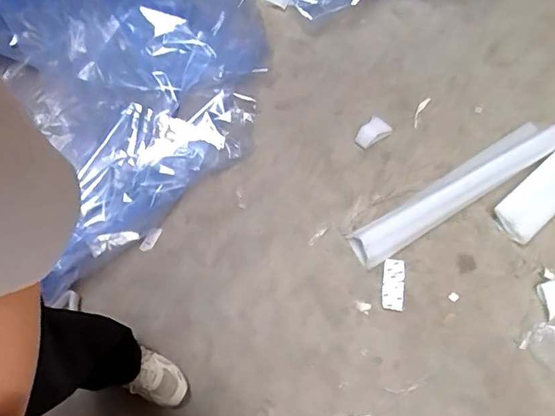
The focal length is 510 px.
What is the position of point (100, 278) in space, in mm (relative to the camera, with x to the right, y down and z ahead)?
(-440, 176, 1255)

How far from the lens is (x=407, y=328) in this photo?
1.247 meters

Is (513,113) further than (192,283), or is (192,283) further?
(513,113)

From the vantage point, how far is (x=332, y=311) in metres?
1.278

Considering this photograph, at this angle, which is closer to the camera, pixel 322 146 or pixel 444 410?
pixel 444 410

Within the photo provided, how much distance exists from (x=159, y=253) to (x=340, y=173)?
525 millimetres

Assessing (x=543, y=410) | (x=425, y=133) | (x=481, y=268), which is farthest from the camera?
(x=425, y=133)

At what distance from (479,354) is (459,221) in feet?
1.109

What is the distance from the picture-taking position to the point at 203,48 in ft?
4.866

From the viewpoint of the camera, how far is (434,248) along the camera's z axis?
1.334m

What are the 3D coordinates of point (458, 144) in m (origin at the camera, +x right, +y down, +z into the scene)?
(0.508, -0.179, 1.487)

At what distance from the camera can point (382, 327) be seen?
1255mm

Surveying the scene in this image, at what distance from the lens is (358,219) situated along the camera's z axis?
1340 millimetres

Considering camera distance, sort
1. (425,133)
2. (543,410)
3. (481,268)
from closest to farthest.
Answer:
(543,410) → (481,268) → (425,133)

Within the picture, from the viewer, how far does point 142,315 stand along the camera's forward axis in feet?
4.080

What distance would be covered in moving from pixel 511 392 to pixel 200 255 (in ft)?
2.514

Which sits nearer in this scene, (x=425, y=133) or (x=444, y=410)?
(x=444, y=410)

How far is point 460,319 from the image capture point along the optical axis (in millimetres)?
1253

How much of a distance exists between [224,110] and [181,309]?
56.1 cm

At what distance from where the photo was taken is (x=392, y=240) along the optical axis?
1.279 m

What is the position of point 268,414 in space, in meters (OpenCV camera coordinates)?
(-0.023, 0.478, 1.184)

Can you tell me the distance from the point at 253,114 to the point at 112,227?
489mm

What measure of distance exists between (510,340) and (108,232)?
100.0 centimetres
